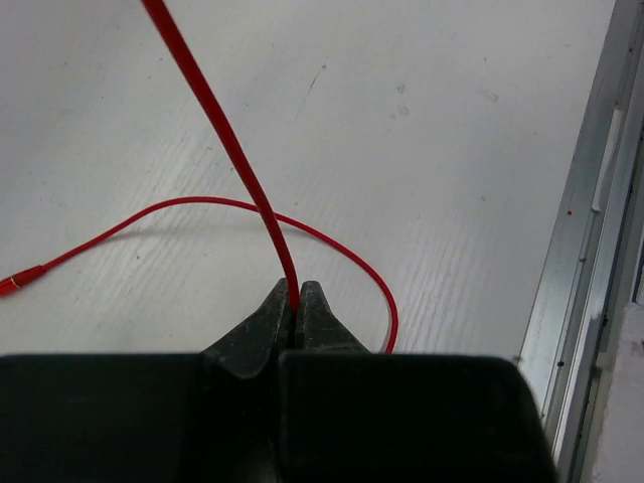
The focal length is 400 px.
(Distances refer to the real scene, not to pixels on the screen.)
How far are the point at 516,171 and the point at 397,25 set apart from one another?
11.8cm

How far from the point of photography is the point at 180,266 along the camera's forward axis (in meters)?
0.203

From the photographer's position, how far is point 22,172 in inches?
8.48

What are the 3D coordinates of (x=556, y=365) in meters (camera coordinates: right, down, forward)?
(0.123, 0.061, 0.199)

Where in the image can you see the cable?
(216, 111)

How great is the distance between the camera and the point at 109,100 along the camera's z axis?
0.753ft

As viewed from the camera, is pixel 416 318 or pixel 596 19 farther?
pixel 596 19

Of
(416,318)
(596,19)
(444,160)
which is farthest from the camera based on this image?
(596,19)

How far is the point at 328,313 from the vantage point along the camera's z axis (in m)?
0.107

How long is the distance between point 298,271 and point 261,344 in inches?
4.66

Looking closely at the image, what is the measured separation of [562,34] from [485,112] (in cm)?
8.2

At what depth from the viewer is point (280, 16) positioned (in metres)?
0.249

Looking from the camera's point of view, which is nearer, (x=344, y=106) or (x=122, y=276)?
(x=122, y=276)

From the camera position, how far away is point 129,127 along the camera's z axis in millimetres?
225

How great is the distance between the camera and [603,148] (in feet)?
0.779

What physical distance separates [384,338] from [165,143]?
16.0cm

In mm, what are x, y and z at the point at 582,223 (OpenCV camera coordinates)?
(152, -12, 223)

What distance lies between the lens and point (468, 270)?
0.206 meters
